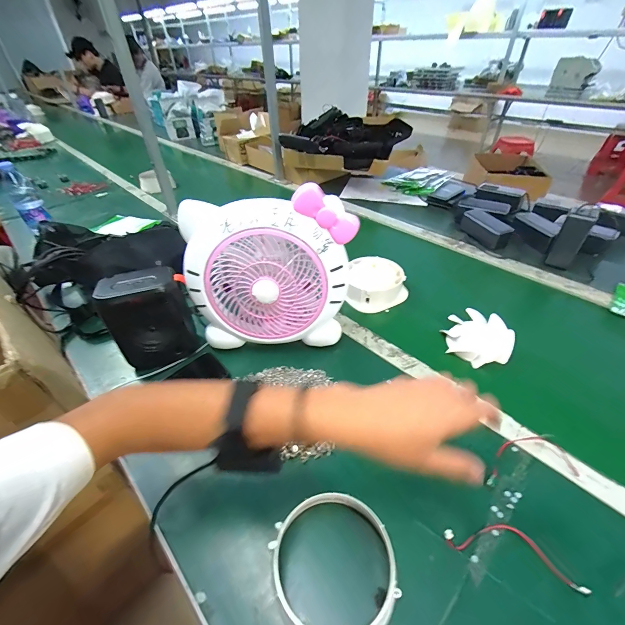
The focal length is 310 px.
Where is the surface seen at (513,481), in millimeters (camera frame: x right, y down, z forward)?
(252, 211, 394)

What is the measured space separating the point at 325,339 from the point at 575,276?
61.4 cm

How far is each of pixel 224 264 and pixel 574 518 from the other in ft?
1.795

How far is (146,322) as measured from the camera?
0.483 meters

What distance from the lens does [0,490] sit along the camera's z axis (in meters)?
0.212

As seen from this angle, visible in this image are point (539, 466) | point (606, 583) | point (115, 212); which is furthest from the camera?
point (115, 212)

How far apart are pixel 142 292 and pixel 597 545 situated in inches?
25.06

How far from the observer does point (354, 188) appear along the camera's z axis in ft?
3.598

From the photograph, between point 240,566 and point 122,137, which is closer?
point 240,566

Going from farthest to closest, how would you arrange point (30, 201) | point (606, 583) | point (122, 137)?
point (122, 137)
point (30, 201)
point (606, 583)

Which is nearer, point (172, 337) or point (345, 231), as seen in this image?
point (345, 231)

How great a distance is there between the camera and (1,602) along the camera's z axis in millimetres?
474

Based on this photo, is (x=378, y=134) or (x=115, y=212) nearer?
(x=115, y=212)

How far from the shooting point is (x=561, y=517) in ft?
1.217

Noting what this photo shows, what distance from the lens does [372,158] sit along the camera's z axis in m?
1.006

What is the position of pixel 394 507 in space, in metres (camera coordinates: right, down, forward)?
(0.099, 0.237, 0.381)

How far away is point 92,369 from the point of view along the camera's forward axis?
0.542 meters

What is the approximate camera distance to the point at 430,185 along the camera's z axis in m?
1.034

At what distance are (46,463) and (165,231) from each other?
1.829ft

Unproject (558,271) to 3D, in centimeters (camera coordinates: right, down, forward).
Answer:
(57.2, -9.6, 72.9)

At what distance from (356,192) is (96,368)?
2.964ft

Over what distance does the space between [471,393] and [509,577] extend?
205mm

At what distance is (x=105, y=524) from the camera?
570mm
